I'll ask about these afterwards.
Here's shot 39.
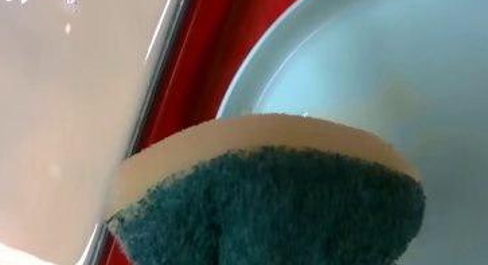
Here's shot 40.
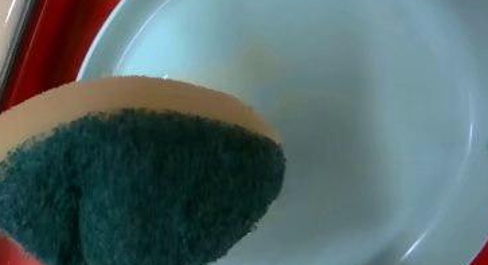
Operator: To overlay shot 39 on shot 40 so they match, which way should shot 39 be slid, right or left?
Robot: left
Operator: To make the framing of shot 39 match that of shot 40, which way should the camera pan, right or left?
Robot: right
